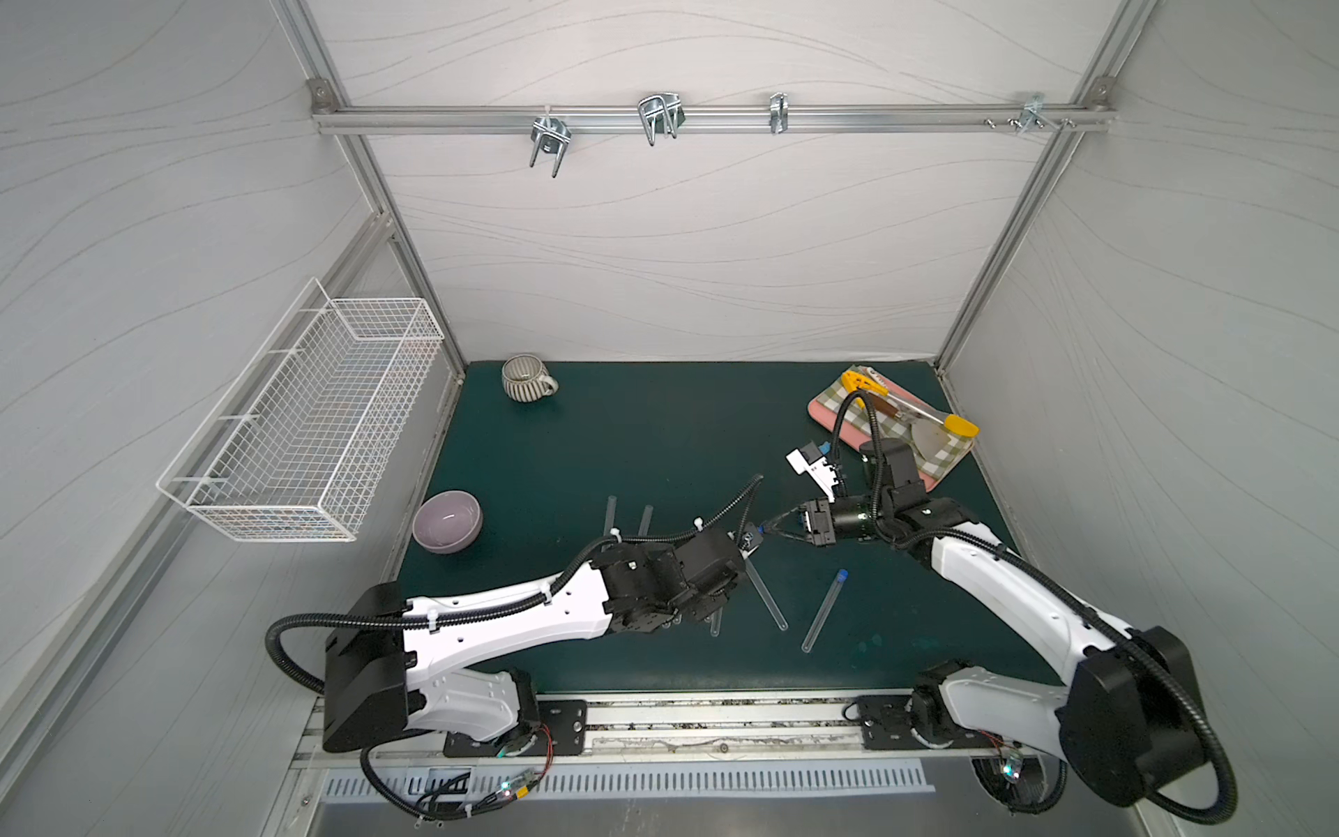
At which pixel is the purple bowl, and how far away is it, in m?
(450, 522), 0.938 m
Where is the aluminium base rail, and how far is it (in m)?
(587, 727), 0.754 m
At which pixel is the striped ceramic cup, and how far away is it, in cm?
(526, 380), 110.5 cm
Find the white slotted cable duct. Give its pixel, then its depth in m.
(903, 775), 0.717 m
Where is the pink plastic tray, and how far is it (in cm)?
(907, 392), 116.8 cm
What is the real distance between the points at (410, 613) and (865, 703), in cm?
66.4
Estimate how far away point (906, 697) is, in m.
0.762
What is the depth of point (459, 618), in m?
0.432
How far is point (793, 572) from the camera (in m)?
0.896
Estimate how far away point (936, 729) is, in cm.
68.2
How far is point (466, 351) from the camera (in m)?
1.237
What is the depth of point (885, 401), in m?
1.151
